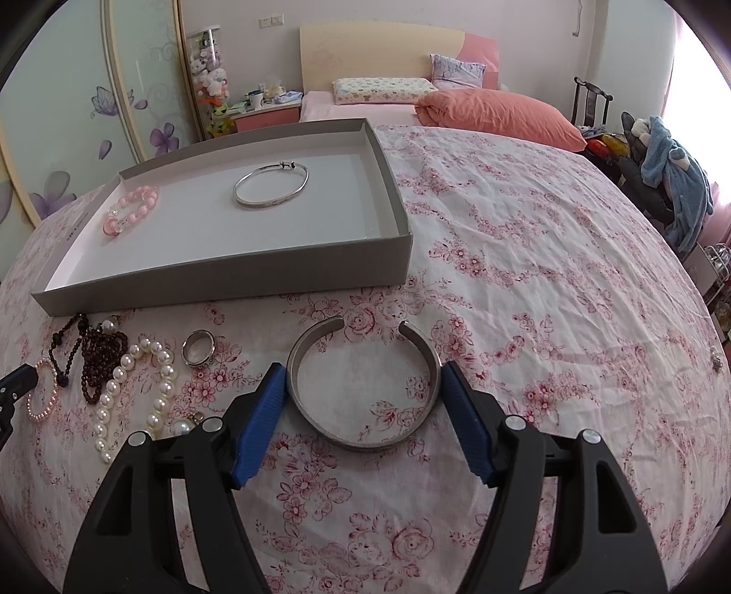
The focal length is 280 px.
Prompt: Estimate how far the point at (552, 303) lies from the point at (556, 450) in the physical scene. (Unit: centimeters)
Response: 11.4 centimeters

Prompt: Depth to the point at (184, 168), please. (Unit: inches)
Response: 10.0 inches

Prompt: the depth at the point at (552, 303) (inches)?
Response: 5.8 inches

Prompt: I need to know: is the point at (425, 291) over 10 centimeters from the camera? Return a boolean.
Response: true

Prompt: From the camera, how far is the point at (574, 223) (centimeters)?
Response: 20.5 centimeters

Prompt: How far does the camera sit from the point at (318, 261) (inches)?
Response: 5.2 inches

